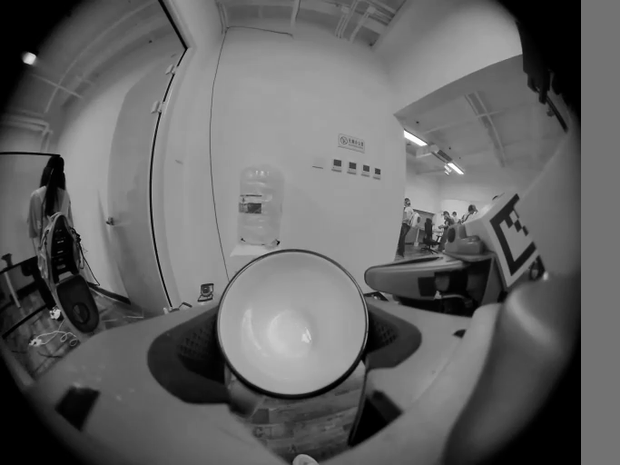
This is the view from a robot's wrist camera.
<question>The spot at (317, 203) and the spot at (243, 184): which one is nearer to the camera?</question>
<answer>spot at (243, 184)</answer>
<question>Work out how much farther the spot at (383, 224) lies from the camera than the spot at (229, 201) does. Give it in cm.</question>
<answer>26.0</answer>
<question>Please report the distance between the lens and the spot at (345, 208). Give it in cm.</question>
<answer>106.1</answer>
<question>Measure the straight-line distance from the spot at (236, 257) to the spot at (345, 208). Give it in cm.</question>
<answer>88.5</answer>
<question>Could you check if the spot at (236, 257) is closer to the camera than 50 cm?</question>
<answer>Nope.</answer>
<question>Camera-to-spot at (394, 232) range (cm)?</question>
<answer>120.7</answer>
